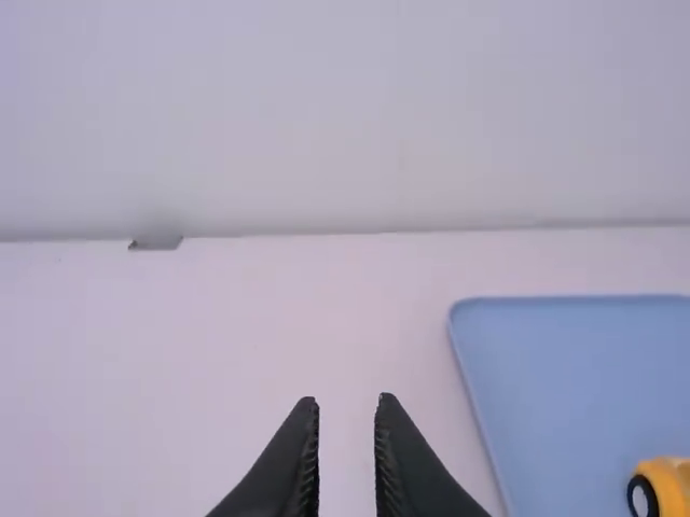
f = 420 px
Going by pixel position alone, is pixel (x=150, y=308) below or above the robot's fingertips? above
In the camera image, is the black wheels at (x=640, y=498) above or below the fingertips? below
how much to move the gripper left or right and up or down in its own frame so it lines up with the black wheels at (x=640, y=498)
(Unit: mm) right: 178, down: 167
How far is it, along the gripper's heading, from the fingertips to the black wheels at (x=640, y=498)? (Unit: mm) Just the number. 98
